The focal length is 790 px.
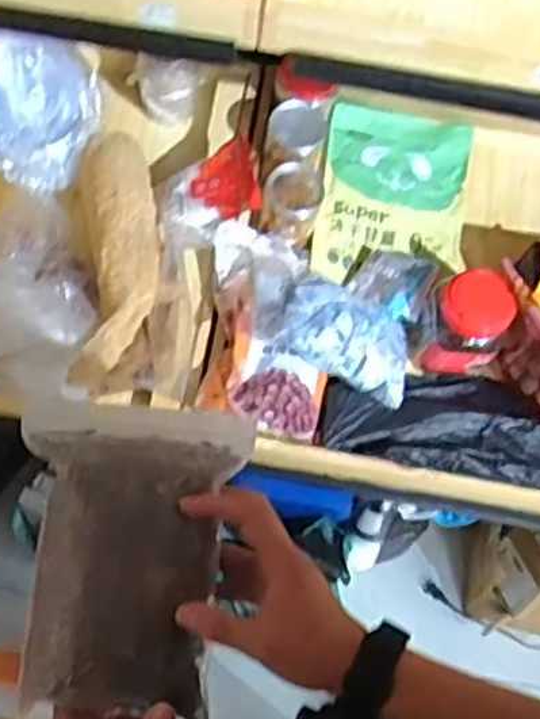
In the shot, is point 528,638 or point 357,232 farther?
point 528,638

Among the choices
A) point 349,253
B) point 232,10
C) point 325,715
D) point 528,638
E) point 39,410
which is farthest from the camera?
point 528,638

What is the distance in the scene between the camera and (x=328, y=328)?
1.099 m

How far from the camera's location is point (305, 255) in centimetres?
125.1

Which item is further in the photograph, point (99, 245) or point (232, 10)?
point (99, 245)

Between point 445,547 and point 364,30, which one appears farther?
point 445,547

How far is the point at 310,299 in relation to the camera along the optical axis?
1.113 m

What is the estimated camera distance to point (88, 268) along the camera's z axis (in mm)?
1127

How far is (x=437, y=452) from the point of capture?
1115 millimetres

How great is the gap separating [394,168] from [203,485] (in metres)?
0.972

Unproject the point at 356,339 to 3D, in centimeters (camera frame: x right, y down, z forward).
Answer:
(11.7, -2.5, 110.9)

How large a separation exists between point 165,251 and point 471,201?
0.534 metres

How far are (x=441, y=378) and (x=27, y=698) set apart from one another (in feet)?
2.801

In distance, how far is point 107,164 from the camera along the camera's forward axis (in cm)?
115.8

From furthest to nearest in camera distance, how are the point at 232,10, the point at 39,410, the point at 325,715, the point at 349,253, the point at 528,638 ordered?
1. the point at 528,638
2. the point at 349,253
3. the point at 39,410
4. the point at 232,10
5. the point at 325,715

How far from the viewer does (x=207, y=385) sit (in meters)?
1.077

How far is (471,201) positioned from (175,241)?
0.520 metres

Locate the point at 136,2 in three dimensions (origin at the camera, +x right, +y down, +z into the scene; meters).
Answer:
(-0.151, -0.395, 0.917)

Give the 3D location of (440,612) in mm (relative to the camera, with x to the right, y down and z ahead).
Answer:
(369, 552, 1720)

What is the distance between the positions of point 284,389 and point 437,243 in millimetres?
390

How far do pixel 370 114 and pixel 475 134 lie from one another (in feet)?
0.611

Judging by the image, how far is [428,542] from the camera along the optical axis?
1748 mm

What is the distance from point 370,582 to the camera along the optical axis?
178.7 centimetres
